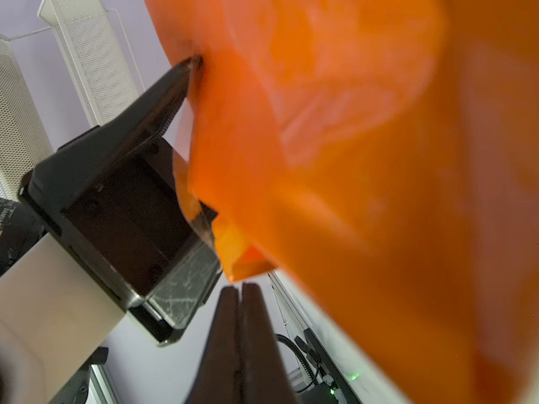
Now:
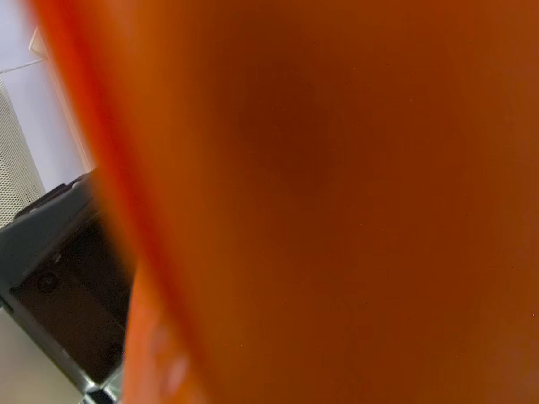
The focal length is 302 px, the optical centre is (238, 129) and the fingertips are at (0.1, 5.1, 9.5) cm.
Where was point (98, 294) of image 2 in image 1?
[138, 223]
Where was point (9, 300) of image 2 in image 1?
[59, 221]
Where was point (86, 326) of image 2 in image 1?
[129, 248]
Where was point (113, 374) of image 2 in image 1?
[157, 287]
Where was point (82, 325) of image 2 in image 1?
[126, 246]
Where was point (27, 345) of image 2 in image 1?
[71, 266]
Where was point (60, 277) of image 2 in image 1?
[103, 205]
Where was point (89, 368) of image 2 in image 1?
[133, 281]
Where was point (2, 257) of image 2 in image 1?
[53, 180]
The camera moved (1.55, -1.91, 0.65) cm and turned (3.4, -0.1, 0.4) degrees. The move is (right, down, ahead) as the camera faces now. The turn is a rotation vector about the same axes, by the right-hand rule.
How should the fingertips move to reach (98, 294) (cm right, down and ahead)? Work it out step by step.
In image 1: (138, 223)
Lens distortion: small
Corrected for the turn = (138, 223) rotated by (-3.4, 0.1, -0.4) degrees = (137, 244)
Shift in y = 244 - 294 = -50 px
Pixels from centre = 244 - 129 = 115 px
Depth = (focal length * move down - pixels from centre * move ahead) / shift = (302 * (-1.91) - 115 * 0.65) / (-50) = (-576.82 - 74.75) / (-50) = -651.57 / (-50) = 13.0 cm
Right of the camera: about -6.0 cm
Down from the camera: about 6.7 cm
Offset = (right, down, depth) - fingertips = (-6.0, 6.7, 13.0) - (0.1, 5.1, 9.5) = (-6.1, 1.6, 3.5) cm
Between the fingers? no
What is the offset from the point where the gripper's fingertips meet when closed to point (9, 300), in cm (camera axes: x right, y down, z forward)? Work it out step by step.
In image 1: (59, 221)
Lens distortion: small
Corrected for the turn = (59, 221) rotated by (-3.4, 0.1, -0.4) degrees = (57, 242)
Shift in y = 242 - 300 = -58 px
Pixels from centre = 242 - 129 = 113 px
Depth = (focal length * move down - pixels from centre * move ahead) / shift = (302 * (-1.91) - 113 * 0.65) / (-58) = (-576.82 - 73.45) / (-58) = -650.27 / (-58) = 11.2 cm
Right of the camera: about -8.5 cm
Down from the camera: about 6.0 cm
Offset = (right, down, depth) - fingertips = (-8.5, 6.0, 11.2) - (0.1, 5.1, 9.5) = (-8.6, 0.9, 1.7) cm
Between the fingers? no
